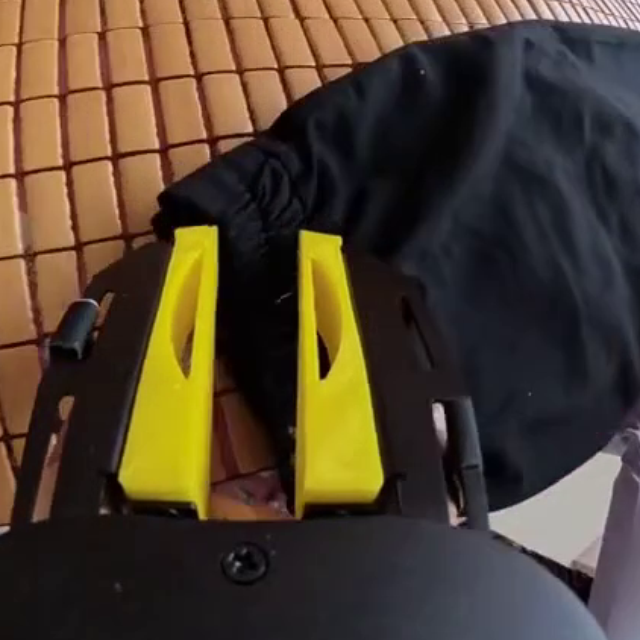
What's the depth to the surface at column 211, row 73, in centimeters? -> around 21.3cm
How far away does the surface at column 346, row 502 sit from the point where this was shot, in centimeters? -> around 7.0cm
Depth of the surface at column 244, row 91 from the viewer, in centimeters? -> around 21.9cm
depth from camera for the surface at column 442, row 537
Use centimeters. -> around 5.9cm
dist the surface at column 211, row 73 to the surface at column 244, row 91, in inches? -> around 0.9in
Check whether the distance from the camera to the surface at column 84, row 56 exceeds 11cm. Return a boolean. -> true
